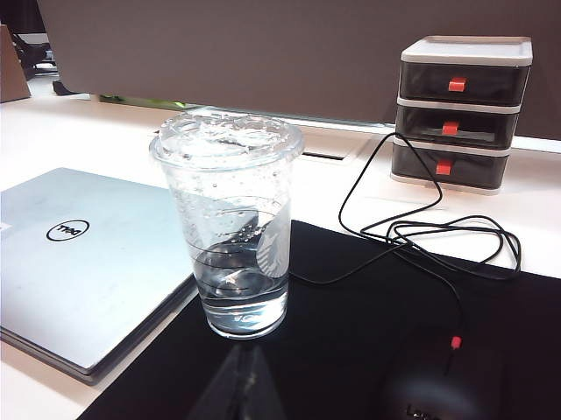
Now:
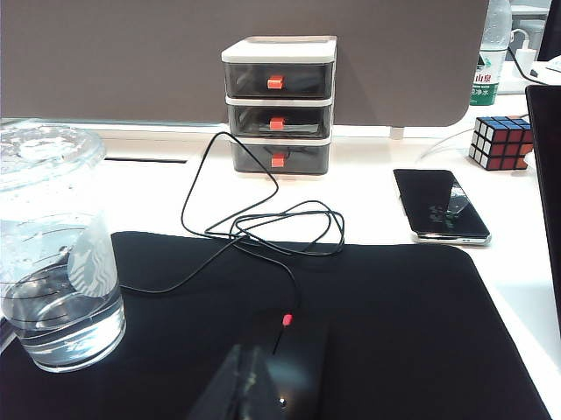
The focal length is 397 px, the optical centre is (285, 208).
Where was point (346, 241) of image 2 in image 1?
[522, 268]
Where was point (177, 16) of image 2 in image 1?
[356, 15]
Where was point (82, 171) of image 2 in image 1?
[285, 160]
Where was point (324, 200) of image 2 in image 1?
[495, 218]
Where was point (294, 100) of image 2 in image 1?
[474, 104]
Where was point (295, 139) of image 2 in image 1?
[468, 147]
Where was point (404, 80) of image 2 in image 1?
out of view
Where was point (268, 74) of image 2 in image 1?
[450, 76]
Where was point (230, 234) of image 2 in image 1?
[386, 237]
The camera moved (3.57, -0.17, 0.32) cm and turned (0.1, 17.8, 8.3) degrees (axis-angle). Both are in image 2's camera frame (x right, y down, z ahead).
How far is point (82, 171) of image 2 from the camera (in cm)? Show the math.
In image 1: (285, 160)
Lens distortion: small
With the camera's turn undone = (285, 160) rotated by (-0.1, -17.8, -8.3) degrees = (151, 168)
Disparity in x = 151 - 82 = 69 px
Pixels from centre = 151 - 285 = -134 px
Depth = (focal length * move right - pixels from centre * move ahead) / disparity = (397 * 3.57 - (-134) * 0.32) / 69 = (1417.29 - (-42.88)) / 69 = 1460.17 / 69 = 21.2 cm
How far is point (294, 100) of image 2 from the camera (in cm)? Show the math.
In image 1: (474, 104)
Lens distortion: small
With the camera's turn undone = (474, 104) rotated by (-0.1, -17.8, -8.3) degrees = (324, 98)
Disparity in x = 324 - 294 = 30 px
Pixels from centre = 324 - 285 = 39 px
Depth = (focal length * move right - pixels from centre * move ahead) / disparity = (397 * 3.57 - 39 * 0.32) / 30 = (1417.29 - 12.48) / 30 = 1404.81 / 30 = 46.8 cm
